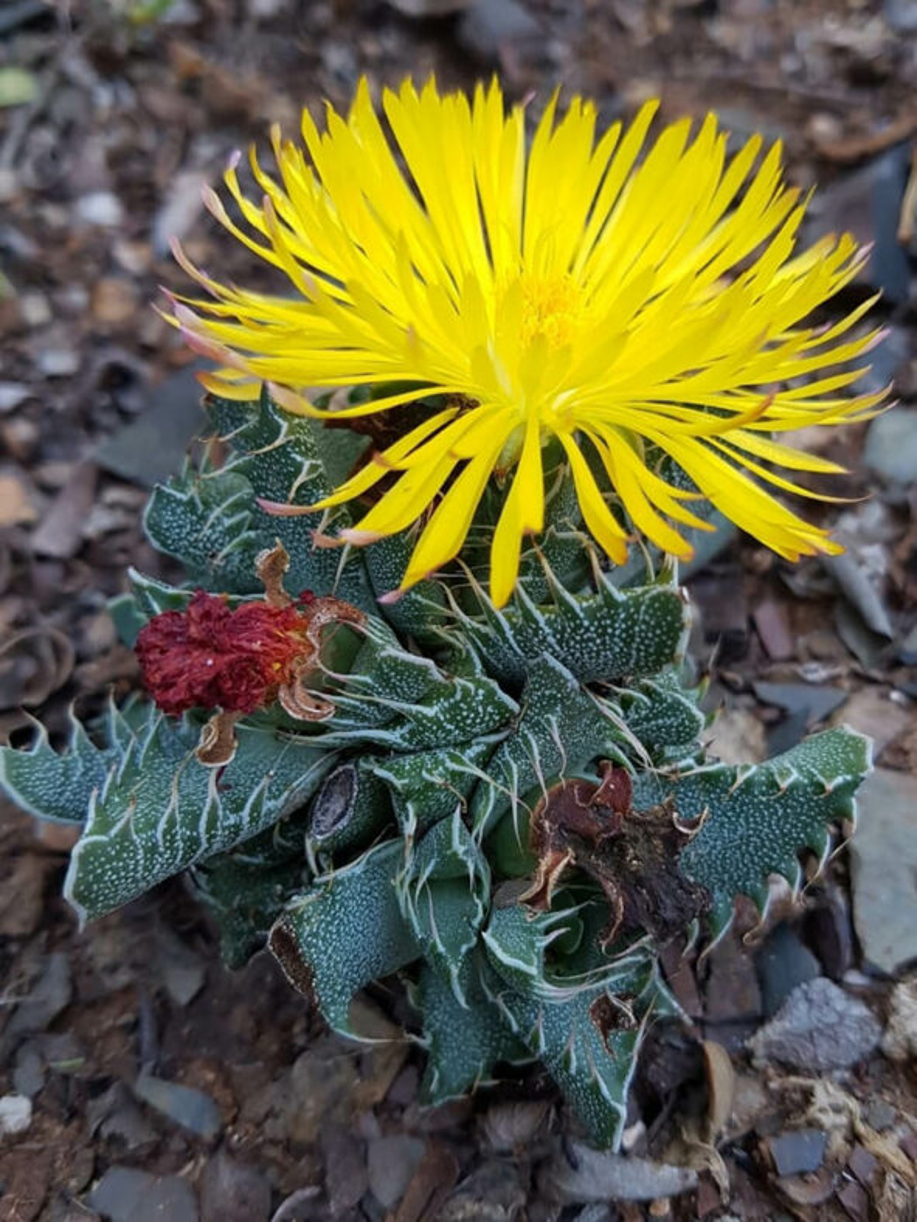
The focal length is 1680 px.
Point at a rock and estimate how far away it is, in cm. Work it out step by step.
Location: (609, 1176)
Edge pixels: (539, 1173), (695, 1180)
Span in pixels = √((695 − 539)² + (1180 − 1173)²) = 156 px
Physical span ≈ 1.3 cm
Distance = focal length × physical span ÷ span in pixels = 1680 × 1.3 ÷ 156 = 14.0 cm
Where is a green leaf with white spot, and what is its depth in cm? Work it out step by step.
Location: (179, 808)
Edge pixels: (67, 873), (303, 743)
Span in pixels = √((303 − 67)² + (873 − 743)²) = 269 px
Physical span ≈ 2.1 cm
Distance = focal length × physical span ÷ span in pixels = 1680 × 2.1 ÷ 269 = 13.1 cm
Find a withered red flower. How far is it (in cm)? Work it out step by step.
Location: (224, 653)
Edge pixels: (141, 666), (311, 641)
Span in pixels = √((311 − 141)² + (666 − 641)²) = 172 px
Physical span ≈ 1.3 cm
Distance = focal length × physical span ÷ span in pixels = 1680 × 1.3 ÷ 172 = 12.7 cm
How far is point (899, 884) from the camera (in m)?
0.155
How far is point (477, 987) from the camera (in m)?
0.137
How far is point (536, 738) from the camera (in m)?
0.130
